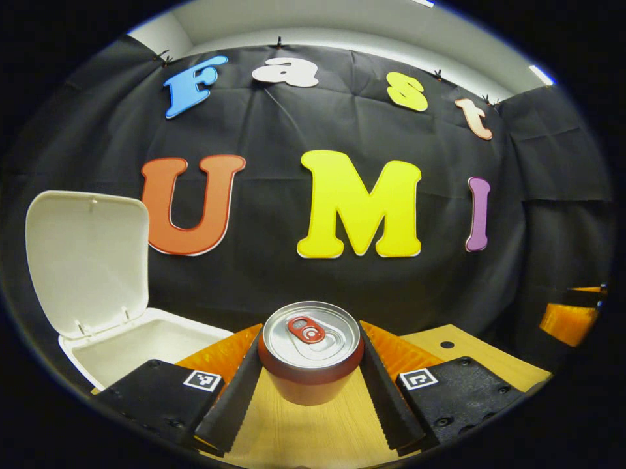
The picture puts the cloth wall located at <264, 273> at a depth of 19.2 inches.
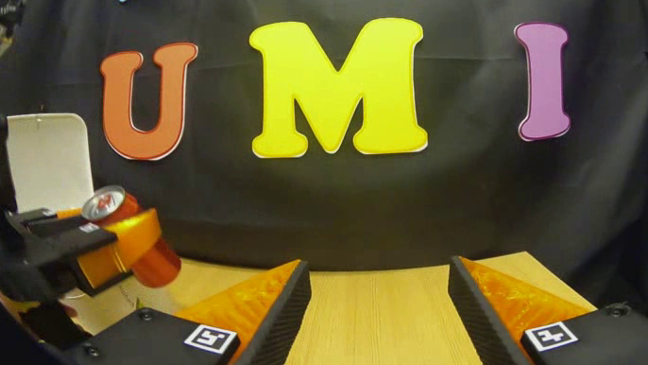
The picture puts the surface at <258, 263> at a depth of 30.4 inches.
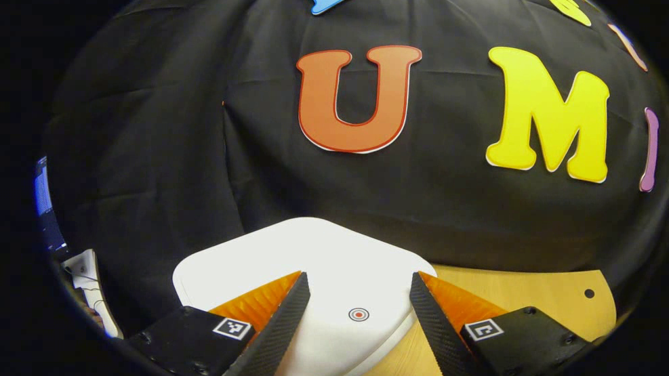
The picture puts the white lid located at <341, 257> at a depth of 7.2 inches.
